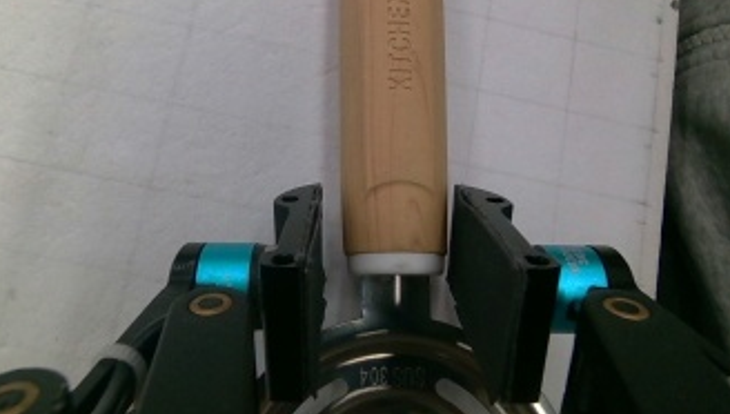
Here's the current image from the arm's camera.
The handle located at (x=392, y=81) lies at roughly 0.097 meters from the camera.
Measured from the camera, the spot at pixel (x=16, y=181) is 0.102 meters away.
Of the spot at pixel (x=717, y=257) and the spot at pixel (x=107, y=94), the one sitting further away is the spot at pixel (x=717, y=257).
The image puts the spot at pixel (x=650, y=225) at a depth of 0.123 meters.
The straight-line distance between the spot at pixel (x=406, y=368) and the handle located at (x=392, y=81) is 0.055 meters.
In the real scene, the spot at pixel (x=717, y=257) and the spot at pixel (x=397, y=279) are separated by 0.152 meters, point to point.
